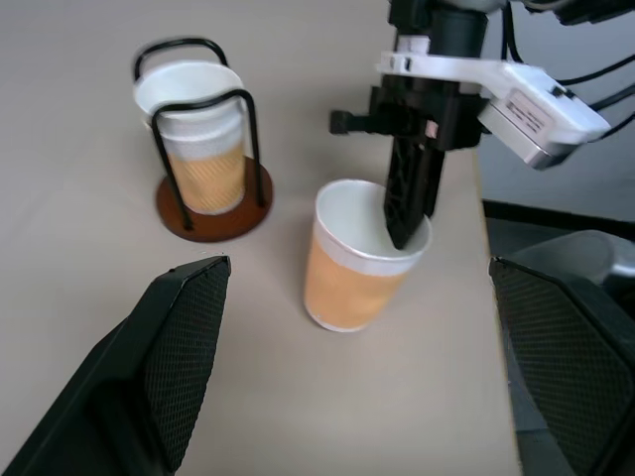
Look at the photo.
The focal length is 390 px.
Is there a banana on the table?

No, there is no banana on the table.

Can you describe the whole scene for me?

On a light-coloured tabletop, a white and tan paper cup stands with a black robotic finger dipping into it from another arm with a white attached device. To the left, similar cups are stacked in a holder with black wire arms and a round brown base. Two dark gripper fingers with textured pads frame the bottom of the view, and black cables hang at the upper right.

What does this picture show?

A black robotic gripper reaches into a paper cup on a pale table, with a black wire holder containing more cups nearby.

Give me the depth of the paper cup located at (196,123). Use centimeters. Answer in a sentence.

The paper cup located at (196,123) sits about 25.0 cm away.

